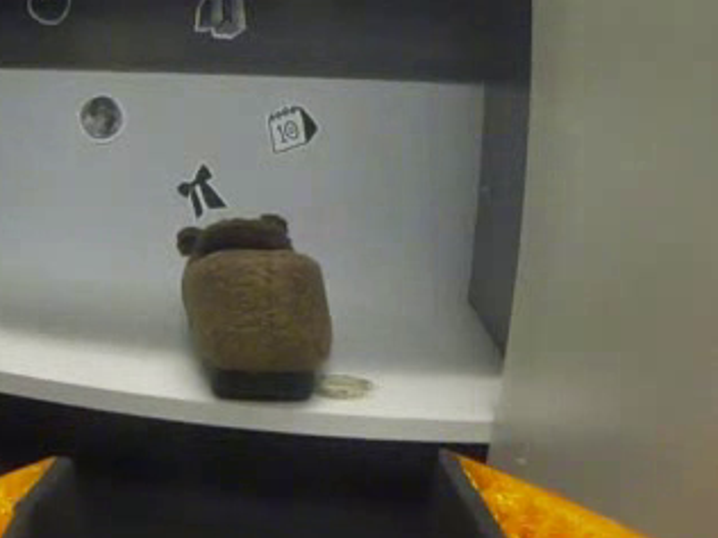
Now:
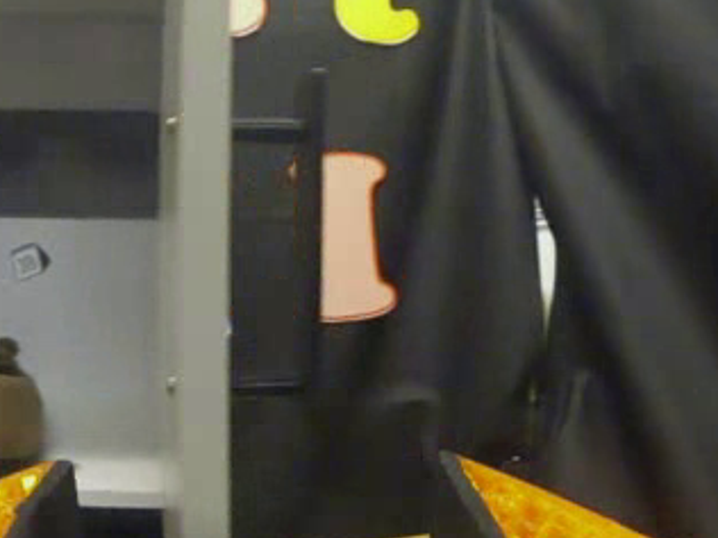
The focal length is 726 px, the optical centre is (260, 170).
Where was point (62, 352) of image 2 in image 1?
[334, 239]
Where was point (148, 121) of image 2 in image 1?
out of view
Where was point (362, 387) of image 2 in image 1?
hidden
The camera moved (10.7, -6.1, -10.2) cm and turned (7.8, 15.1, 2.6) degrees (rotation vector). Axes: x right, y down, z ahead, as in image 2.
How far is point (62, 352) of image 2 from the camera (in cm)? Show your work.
Same point in image 1: (334, 239)
Lens distortion: too large to triangulate
Depth by eye ≈ 75.4 cm
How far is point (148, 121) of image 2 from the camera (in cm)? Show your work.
Same point in image 1: out of view, so can't triangulate
Depth by eye ≈ 78.9 cm
